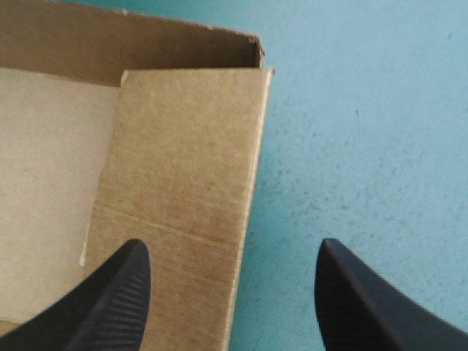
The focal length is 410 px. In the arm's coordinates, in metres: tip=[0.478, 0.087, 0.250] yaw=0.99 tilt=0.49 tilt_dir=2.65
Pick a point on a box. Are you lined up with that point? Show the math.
Box: at (63, 118)
Going straight down, the gripper lands at: (233, 250)
Error right in the picture ≈ -0.126 m
Error up in the picture ≈ 0.081 m
Picture right, in the arm's axes = (cos(yaw), sin(yaw)) = (cos(0.99), sin(0.99)) = (0.549, 0.836)
Picture up, in the arm's axes = (-sin(yaw), cos(yaw)) = (-0.836, 0.549)
Move = error right · picture right + error up · picture up = -0.126 · (0.549, 0.836) + 0.081 · (-0.836, 0.549) = (-0.137, -0.061) m
Target = tip + move = (0.478, 0.087) + (-0.137, -0.061) = (0.341, 0.026) m
Distance to move = √((-0.137)² + (-0.061)²) = 0.150 m
Lined up (within 0.02 m)? 0.150 ≥ 0.02, so no
